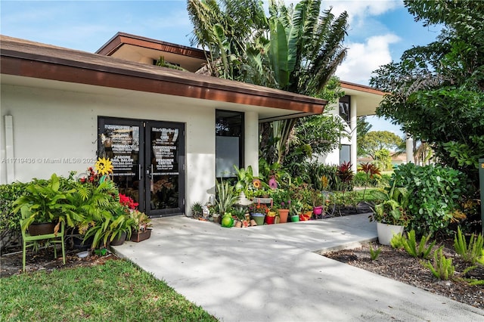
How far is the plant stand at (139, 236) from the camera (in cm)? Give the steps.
Edge pixels: (130, 238), (151, 233)
Real size ≈ 36.1 cm
Apparent size = √((151 - 130)² + (238 - 233)²) = 22 px
Focal length ≈ 320 px
Depth = focal length · real size / apparent size = 320 · 36.1 / 22 = 525.1 cm
